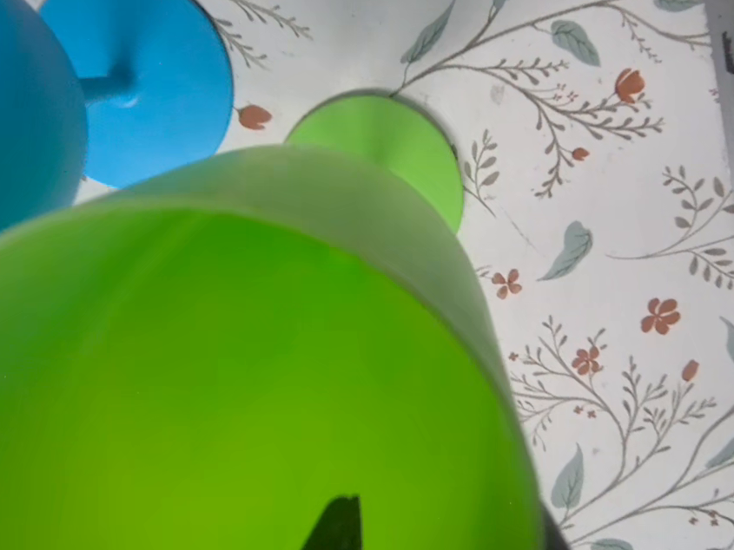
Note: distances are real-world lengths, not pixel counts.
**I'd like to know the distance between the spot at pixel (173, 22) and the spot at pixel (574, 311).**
7.4 inches.

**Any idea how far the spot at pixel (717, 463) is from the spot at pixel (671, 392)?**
1.7 inches.

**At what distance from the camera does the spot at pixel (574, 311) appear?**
9.5 inches.

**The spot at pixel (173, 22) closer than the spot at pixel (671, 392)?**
Yes.

